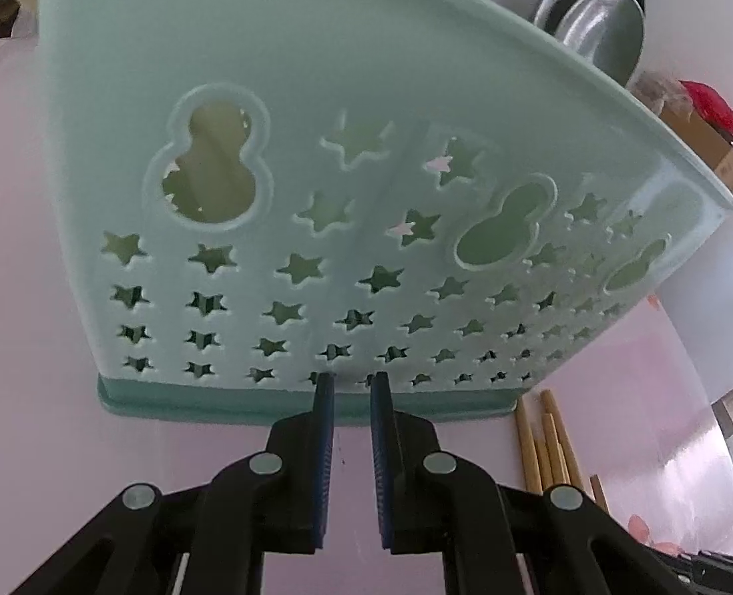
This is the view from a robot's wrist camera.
Seen from the camera, the spot at (419, 578) lies at a depth of 125 mm.
From the camera's viewpoint, the closer of the spot at (260, 301) and the spot at (375, 125) is the spot at (375, 125).
In camera coordinates, the spot at (19, 245) has a depth of 136 mm.
The distance separating the spot at (419, 578) and the spot at (239, 267) is roughly 126 mm.
